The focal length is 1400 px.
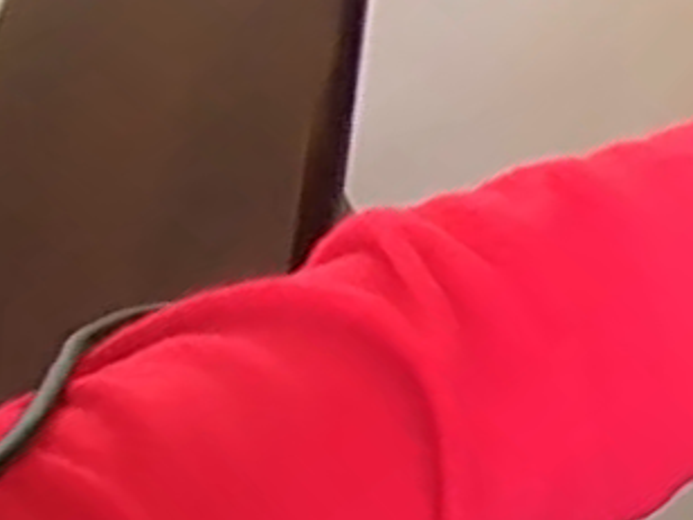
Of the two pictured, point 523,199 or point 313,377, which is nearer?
point 313,377

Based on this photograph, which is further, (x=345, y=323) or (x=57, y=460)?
(x=345, y=323)

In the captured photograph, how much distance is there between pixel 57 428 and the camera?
0.267 metres

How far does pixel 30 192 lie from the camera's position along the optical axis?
1.132 meters

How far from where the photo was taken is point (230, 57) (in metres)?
1.068

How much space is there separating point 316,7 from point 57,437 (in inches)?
32.98

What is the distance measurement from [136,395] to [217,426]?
18 mm

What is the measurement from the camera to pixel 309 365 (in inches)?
11.35

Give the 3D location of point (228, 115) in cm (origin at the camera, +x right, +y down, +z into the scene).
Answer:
(-9.4, -11.5, 111.0)

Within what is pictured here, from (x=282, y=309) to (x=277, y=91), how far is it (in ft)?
2.666

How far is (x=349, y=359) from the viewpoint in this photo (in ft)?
0.946

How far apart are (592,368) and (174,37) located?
80.6 cm

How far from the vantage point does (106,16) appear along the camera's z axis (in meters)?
1.078

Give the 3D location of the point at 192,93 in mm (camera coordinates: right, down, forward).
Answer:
(-121, -131, 1095)

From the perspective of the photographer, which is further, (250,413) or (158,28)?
(158,28)

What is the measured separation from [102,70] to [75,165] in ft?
0.261

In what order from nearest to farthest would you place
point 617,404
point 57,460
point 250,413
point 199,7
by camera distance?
point 57,460, point 250,413, point 617,404, point 199,7

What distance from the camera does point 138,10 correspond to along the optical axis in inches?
41.89

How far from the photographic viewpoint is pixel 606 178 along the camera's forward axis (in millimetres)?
337

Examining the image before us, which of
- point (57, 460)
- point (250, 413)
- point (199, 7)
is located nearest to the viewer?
point (57, 460)

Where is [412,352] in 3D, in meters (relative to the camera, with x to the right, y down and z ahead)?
(0.014, 0.019, 0.289)

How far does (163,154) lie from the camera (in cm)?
111.7
